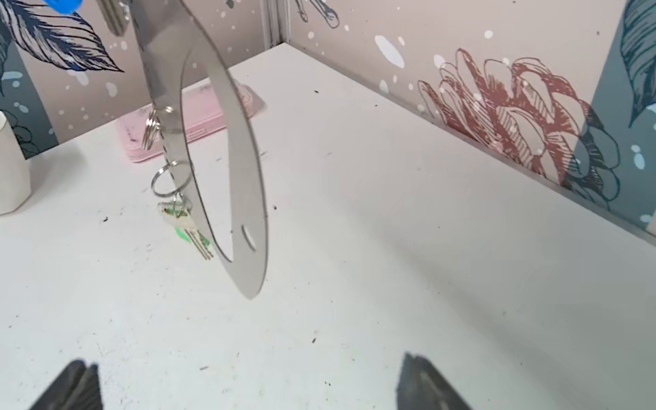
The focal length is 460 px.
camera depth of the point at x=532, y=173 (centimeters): 64
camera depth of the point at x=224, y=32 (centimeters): 83
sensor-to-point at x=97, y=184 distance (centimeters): 60
